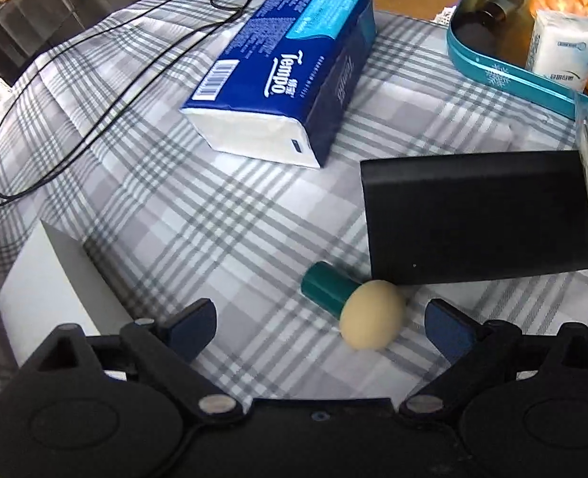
Q1. Quick one: depth of the white box at 51,293?
A1. About 20.5 centimeters from the camera.

Q2. Could you estimate how far the orange pouch at 561,3 is from the camera?
A2. Looks like 19.3 centimeters.

Q3. I want to know how far the teal-rimmed gold tray at 484,61 is from the camera.
A3. Roughly 21.1 centimeters from the viewpoint.

Q4. What's the range from the camera to the white tissue pack at 561,45?
A4. Its depth is about 16.0 centimeters.

Q5. The blue Tempo tissue pack at 285,69 vs the black flat box at 476,218, which is nearer the lens?
A5. The black flat box, by the look of it.

